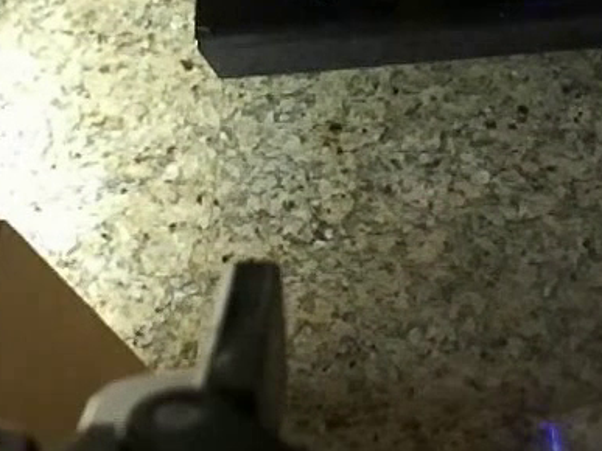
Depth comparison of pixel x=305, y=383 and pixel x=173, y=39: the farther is pixel x=173, y=39.
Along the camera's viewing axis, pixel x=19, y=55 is 948 millimetres out.
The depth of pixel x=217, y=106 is 879 millimetres.
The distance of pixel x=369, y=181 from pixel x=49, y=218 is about 245 millimetres.
